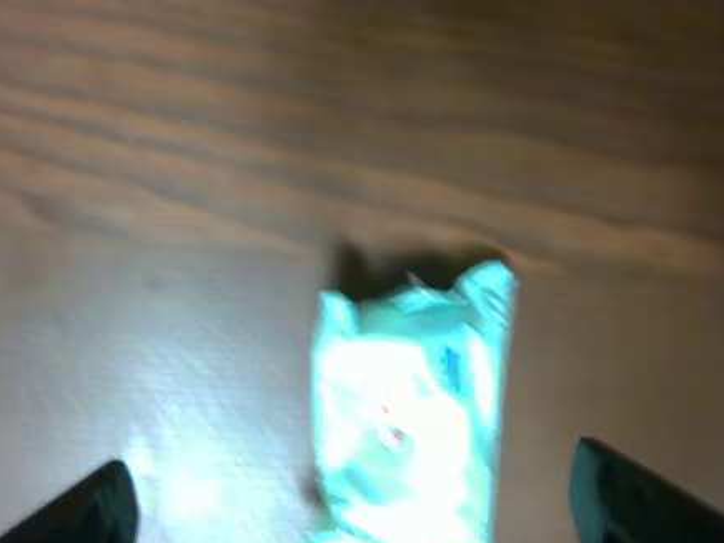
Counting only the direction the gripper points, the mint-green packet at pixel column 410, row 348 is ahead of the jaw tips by ninety-two millimetres.
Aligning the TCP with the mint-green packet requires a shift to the right.
